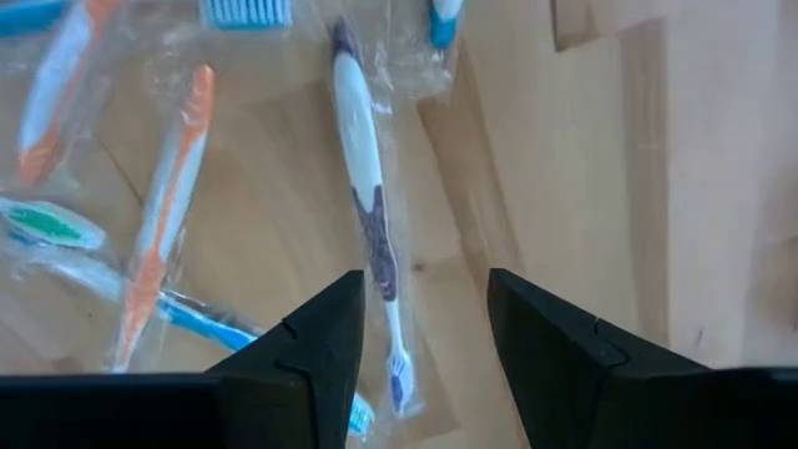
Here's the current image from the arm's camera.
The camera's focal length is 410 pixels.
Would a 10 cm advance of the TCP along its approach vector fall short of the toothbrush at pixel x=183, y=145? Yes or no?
No.
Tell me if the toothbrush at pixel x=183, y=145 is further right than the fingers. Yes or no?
No.
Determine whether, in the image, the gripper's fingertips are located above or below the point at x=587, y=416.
Above.
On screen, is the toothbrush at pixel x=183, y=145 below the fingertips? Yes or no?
No.
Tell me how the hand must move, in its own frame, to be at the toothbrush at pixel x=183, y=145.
Left by 9.0 cm, up by 2.9 cm and forward by 5.5 cm.
